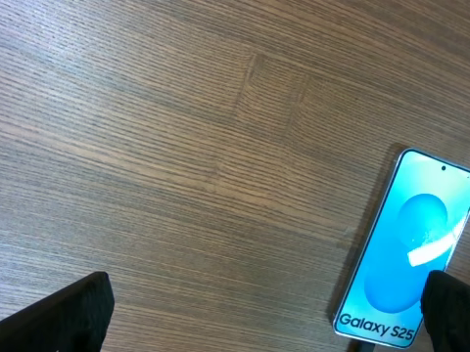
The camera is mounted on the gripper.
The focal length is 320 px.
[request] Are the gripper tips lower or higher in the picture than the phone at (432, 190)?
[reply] In the picture, the gripper tips appear lower than the phone at (432, 190).
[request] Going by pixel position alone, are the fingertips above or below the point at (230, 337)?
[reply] In the shot, the fingertips are above the point at (230, 337).
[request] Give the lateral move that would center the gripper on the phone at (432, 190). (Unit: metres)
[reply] To line the gripper up with the phone at (432, 190), it needs to move 0.120 m to the right.
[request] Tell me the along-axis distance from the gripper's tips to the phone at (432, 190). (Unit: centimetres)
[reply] The gripper's remaining advance to be level with the phone at (432, 190) is 13.3 cm.
